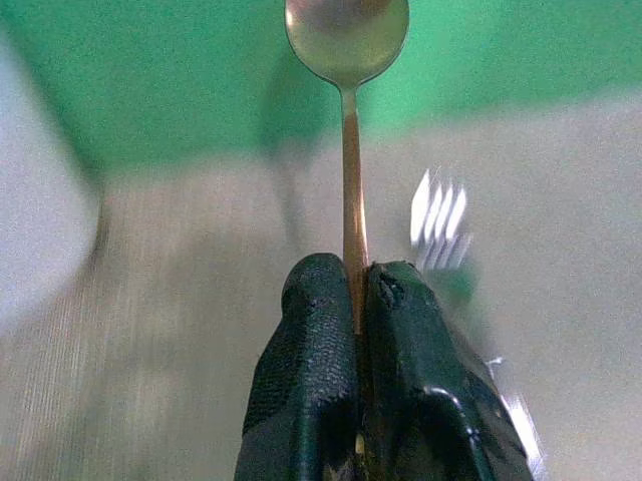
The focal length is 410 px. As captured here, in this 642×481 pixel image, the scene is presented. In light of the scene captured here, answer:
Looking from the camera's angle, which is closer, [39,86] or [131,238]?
[39,86]

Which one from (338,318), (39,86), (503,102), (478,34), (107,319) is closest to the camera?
(338,318)

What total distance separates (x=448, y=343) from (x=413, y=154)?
0.711ft

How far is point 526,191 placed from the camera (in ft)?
0.88

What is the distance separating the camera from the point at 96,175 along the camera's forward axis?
0.695 feet

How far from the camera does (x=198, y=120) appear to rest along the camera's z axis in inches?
8.22

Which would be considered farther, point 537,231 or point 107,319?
point 537,231

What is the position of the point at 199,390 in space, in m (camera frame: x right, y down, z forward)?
(-0.055, 0.066, 0.178)

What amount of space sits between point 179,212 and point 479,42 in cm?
19.7

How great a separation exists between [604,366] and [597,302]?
37mm

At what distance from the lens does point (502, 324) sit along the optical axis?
0.20m

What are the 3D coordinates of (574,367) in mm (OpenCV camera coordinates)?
(115, 59, 187)

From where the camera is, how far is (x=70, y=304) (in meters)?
0.19

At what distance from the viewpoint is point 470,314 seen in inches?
8.00

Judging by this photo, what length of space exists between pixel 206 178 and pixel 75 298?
0.09m

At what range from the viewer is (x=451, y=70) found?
0.24 metres

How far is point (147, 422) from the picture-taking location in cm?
16.9

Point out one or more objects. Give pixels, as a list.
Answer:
- spoon (348, 119)
